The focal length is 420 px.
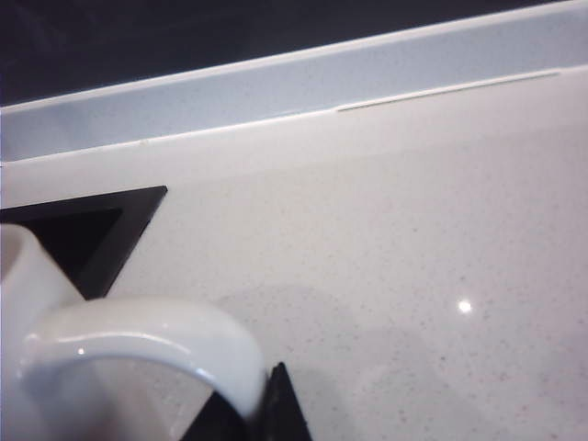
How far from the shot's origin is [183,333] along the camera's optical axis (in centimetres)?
7.5

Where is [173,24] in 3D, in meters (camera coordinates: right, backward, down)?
(-0.115, -0.382, -0.177)

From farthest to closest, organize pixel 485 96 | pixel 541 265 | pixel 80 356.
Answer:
1. pixel 485 96
2. pixel 541 265
3. pixel 80 356

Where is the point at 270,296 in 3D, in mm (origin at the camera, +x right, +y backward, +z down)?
(-14, -208, 39)

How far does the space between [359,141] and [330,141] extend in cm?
2.5

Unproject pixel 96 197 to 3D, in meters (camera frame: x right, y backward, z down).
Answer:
(-0.163, -0.336, -0.017)

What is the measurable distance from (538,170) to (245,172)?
201 mm

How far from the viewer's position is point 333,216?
254 mm

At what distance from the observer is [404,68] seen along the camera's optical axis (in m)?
0.376

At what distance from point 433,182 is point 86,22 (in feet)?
1.116

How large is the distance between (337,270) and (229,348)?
0.139 m

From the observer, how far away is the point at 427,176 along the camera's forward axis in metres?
0.268

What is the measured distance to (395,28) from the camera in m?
0.379

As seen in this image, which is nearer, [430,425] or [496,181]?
[430,425]

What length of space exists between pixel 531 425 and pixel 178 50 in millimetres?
392

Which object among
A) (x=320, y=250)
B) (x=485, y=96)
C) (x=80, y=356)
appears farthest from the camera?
(x=485, y=96)

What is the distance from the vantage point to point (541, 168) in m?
0.250

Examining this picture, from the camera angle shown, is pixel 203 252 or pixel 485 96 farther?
pixel 485 96

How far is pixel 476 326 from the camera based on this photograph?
0.169 metres

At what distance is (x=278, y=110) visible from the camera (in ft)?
1.316

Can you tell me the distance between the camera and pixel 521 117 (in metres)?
0.308

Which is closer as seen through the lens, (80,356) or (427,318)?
(80,356)

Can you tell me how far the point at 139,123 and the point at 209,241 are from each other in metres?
0.215
